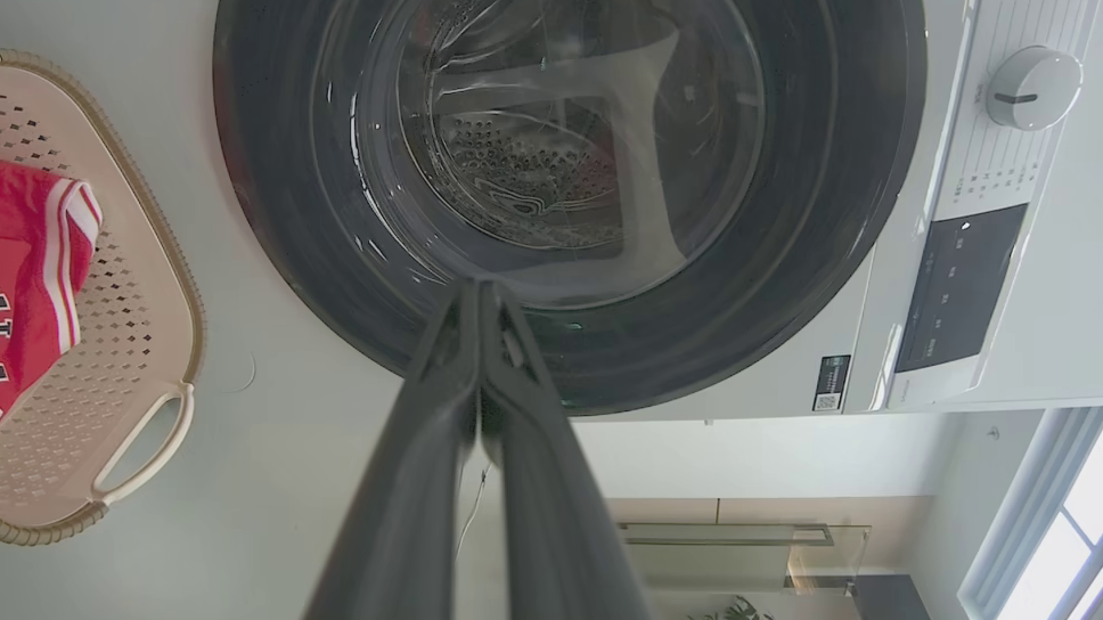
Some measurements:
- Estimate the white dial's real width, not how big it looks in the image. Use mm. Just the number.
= 55
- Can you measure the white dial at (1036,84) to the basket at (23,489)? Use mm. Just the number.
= 733
